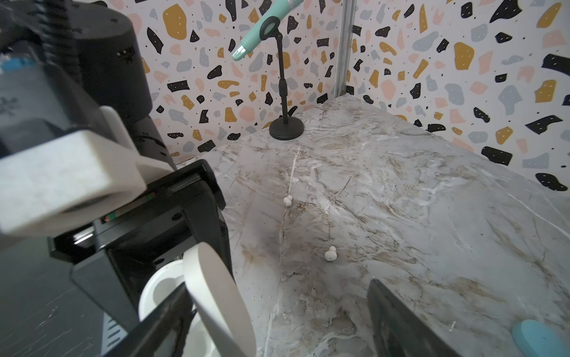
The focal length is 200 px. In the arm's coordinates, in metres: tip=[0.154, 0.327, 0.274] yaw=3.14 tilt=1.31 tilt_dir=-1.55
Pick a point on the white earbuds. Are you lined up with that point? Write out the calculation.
White earbuds: at (329, 253)
Spot straight below the gripper: below the picture
Offset right in the picture ≈ 0.064 m
Offset up in the picture ≈ 0.146 m
Picture right, in the arm's axes = (cos(yaw), sin(yaw)) = (cos(3.14), sin(3.14)) = (-1.000, 0.002)
Picture up, in the arm's axes = (-sin(yaw), cos(yaw)) = (-0.002, -1.000)
Move = offset right * picture right + offset up * picture up = 0.064 * (-1.000, 0.002) + 0.146 * (-0.002, -1.000) = (-0.064, -0.146) m
Target = tip + move = (0.154, 0.327) + (-0.064, -0.146) = (0.090, 0.181) m
Length of the move = sqrt((-0.064)^2 + (-0.146)^2) = 0.159 m
Lined up (within 0.02 m)? 0.159 >= 0.02, so no
